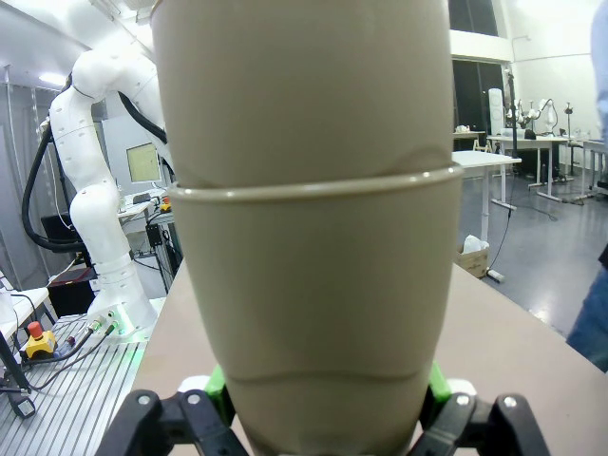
the surface at (496, 59) depth (from camera): 180in
farthest of the surface at (66, 395) and the surface at (545, 28): the surface at (545, 28)
front-most of the surface at (382, 74), the surface at (522, 254): the surface at (382, 74)
